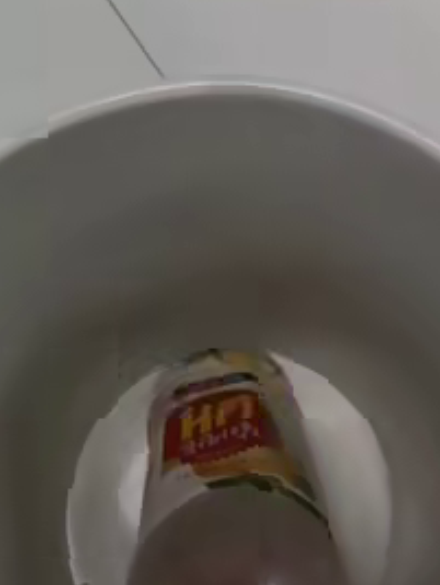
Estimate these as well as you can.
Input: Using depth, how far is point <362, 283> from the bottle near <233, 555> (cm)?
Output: 10.7 cm
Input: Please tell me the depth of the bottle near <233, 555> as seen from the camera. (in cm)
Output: 30.0 cm
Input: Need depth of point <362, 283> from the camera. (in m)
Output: 0.334 m
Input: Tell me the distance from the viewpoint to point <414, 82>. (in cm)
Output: 48.4 cm
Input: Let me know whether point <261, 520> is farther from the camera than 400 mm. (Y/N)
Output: N
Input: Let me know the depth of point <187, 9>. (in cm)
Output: 50.2 cm
